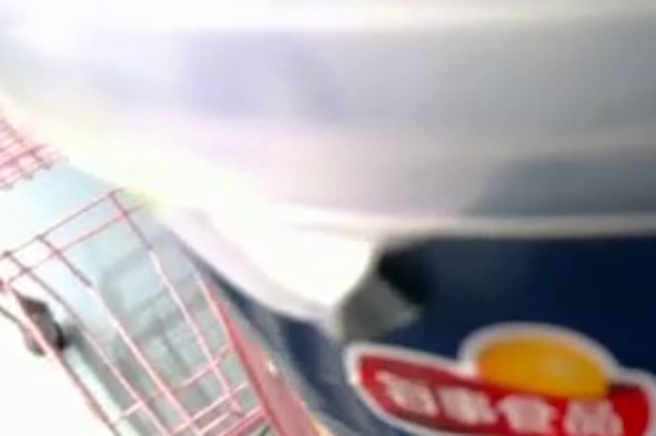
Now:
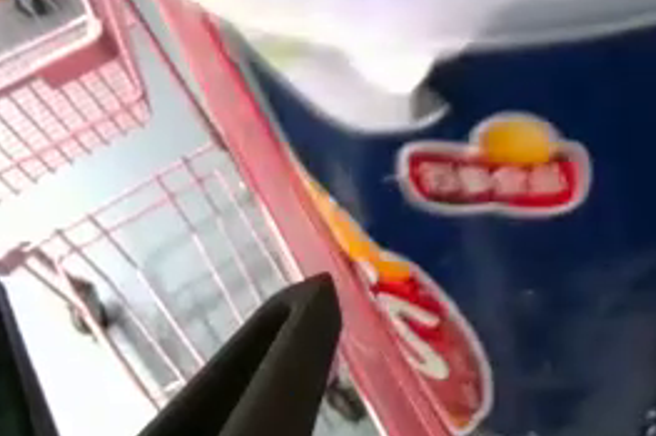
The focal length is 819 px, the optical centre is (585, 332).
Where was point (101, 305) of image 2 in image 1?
[56, 325]
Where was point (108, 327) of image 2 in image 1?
[64, 349]
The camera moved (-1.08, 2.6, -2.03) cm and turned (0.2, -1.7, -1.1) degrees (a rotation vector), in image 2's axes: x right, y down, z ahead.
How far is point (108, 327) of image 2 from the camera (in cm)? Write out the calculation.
In image 1: (64, 349)
Lens distortion: small
With the camera's turn undone = (64, 349) rotated by (-0.2, 1.7, 1.1) degrees = (97, 342)
Shift in y = 342 - 327 = 15 px
Pixels from centre = 342 - 332 = 10 px
Depth = (focal length * move down - pixels from centre * move ahead) / shift = (819 * 2.6 - 10 * (-2.03)) / 15 = (2129.4 - (-20.3)) / 15 = 2149.7 / 15 = 143.3 cm
